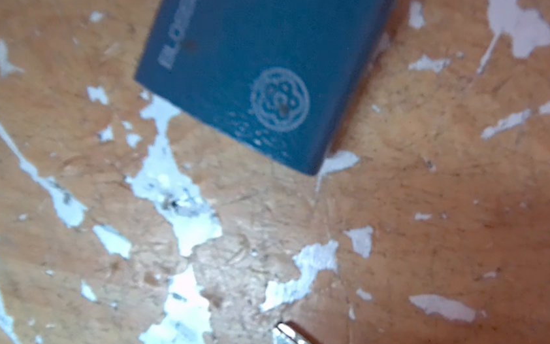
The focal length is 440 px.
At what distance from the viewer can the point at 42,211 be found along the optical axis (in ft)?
0.38

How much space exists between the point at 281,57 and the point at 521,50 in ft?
0.15

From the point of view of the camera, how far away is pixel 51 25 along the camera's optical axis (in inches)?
4.28

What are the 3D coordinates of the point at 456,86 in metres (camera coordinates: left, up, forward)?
(-0.037, 0.016, 0.084)

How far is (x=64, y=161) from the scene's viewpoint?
11.2cm

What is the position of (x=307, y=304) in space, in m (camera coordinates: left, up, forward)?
(-0.008, -0.028, 0.099)

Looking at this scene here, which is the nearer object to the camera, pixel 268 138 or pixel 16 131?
pixel 268 138

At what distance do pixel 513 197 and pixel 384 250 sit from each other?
0.097ft

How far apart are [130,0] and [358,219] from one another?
63 mm

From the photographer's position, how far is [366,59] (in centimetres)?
7.9

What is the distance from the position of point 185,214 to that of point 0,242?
0.147 feet

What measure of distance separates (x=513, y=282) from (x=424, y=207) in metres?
0.03

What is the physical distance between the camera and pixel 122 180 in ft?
0.36

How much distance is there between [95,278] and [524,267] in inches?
3.83

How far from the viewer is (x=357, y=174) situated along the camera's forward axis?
9.2 centimetres

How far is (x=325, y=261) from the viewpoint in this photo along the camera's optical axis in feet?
0.32

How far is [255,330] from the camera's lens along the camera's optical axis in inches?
4.10

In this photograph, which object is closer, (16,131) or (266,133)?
(266,133)

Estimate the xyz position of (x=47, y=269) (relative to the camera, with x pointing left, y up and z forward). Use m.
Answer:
(0.050, -0.022, 0.118)

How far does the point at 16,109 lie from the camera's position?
0.11 meters

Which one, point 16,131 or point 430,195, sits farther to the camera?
point 16,131
